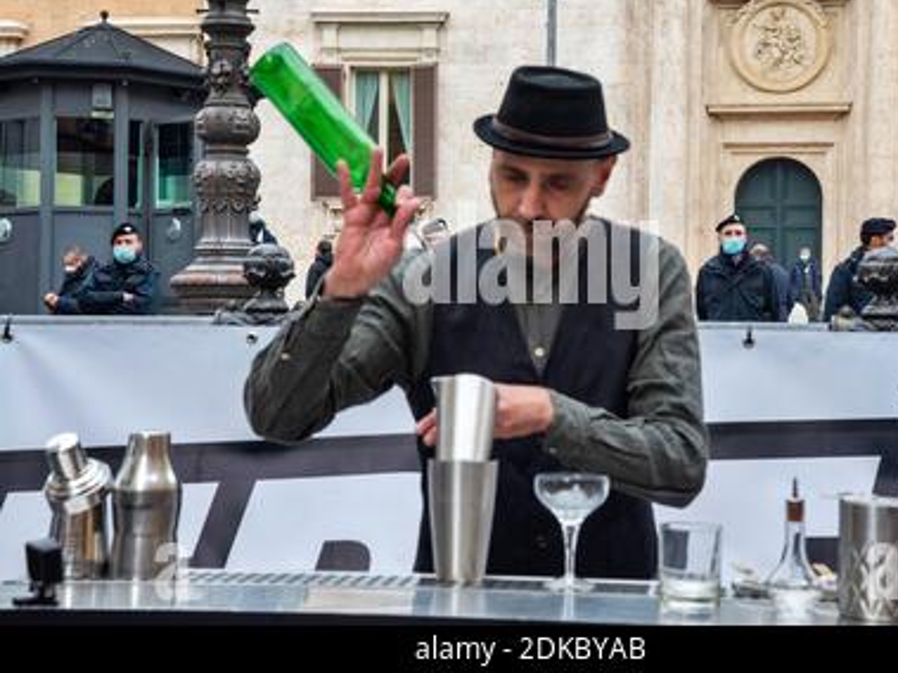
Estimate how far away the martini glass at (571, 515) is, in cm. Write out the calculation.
Endpoints: (571, 472), (571, 593)
Physical size ~ 21.4 cm
Size in the image = 593 - 472 = 121 px
Focal length ~ 1620 px
Depth = focal length * physical size / size in the image = 1620 * 21.4 / 121 = 286.5 cm
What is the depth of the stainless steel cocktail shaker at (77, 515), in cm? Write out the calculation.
Endpoints: (77, 434), (68, 579)
Physical size ~ 26.2 cm
Size in the image = sqrt((77 - 68)**2 + (579 - 434)**2) = 145 px
Depth = focal length * physical size / size in the image = 1620 * 26.2 / 145 = 292.7 cm
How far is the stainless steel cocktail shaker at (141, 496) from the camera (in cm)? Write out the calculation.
Endpoints: (147, 431), (145, 579)
Physical size ~ 26.6 cm
Size in the image = sqrt((147 - 145)**2 + (579 - 431)**2) = 148 px
Depth = focal length * physical size / size in the image = 1620 * 26.6 / 148 = 291.2 cm
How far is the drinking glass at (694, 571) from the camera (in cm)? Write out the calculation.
Endpoints: (690, 521), (690, 611)
Physical size ~ 14.8 cm
Size in the image = 611 - 521 = 90 px
Depth = focal length * physical size / size in the image = 1620 * 14.8 / 90 = 266.4 cm
